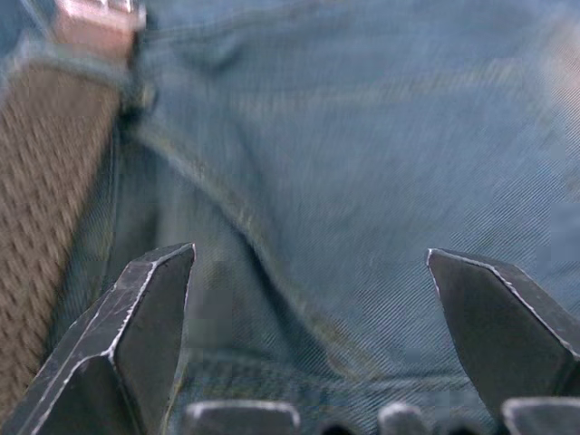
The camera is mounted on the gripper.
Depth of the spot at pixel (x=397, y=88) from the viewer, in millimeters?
177
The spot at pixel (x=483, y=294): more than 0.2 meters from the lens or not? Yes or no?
No.
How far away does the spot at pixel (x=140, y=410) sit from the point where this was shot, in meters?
0.063
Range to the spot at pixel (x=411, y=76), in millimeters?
180
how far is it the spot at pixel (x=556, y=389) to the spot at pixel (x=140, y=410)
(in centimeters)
7.4
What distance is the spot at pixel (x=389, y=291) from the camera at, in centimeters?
13.0
